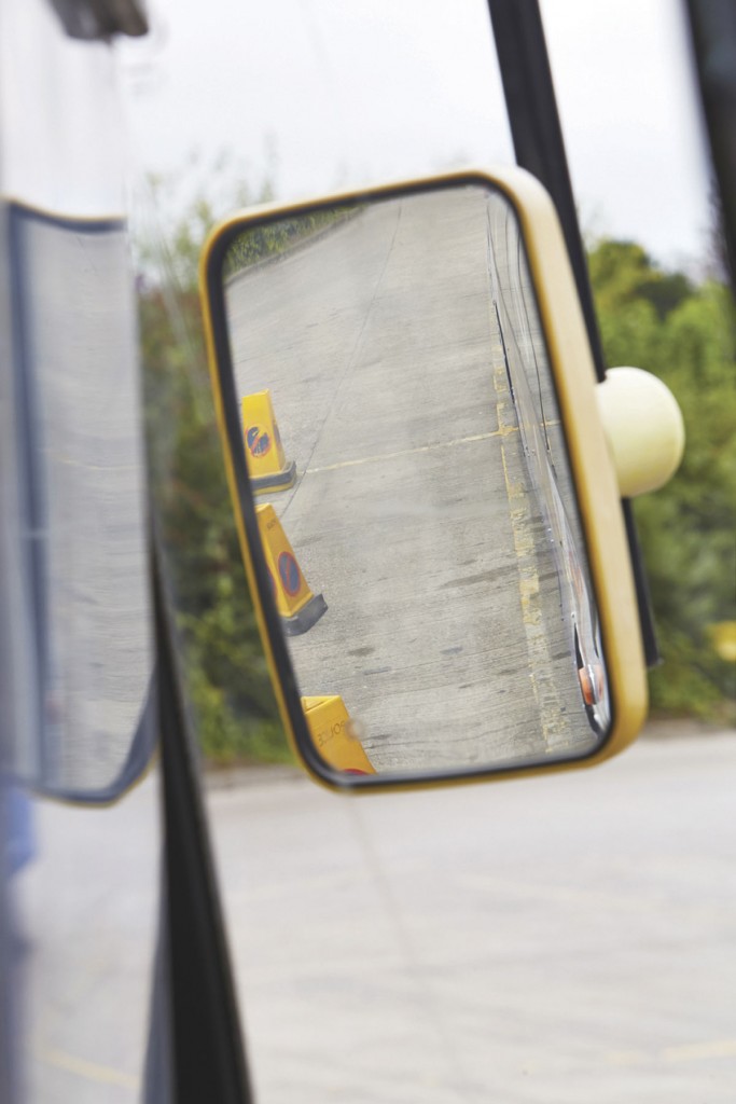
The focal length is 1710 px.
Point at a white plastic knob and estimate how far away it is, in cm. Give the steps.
Pixel: (640, 428)
Opposite edges: (628, 368), (653, 490)
Apparent size = sqrt((653 - 628)**2 + (490 - 368)**2) = 125 px
Actual size ~ 7.6 cm
Depth = focal length * actual size / apparent size = 1710 * 7.6 / 125 = 104.0 cm
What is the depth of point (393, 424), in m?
1.053
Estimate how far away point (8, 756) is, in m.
1.211
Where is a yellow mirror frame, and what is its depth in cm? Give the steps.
Pixel: (580, 459)
Opposite edges: (394, 185), (526, 773)
Apparent size = sqrt((526 - 394)**2 + (773 - 185)**2) = 603 px
Actual size ~ 34.2 cm
Depth = focal length * actual size / apparent size = 1710 * 34.2 / 603 = 97.0 cm
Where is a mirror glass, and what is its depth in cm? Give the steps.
Pixel: (416, 484)
Opposite edges: (355, 201), (477, 767)
Apparent size = sqrt((477 - 355)**2 + (767 - 201)**2) = 579 px
Actual size ~ 35.6 cm
Depth = focal length * actual size / apparent size = 1710 * 35.6 / 579 = 105.1 cm
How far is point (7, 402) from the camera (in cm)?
125.4
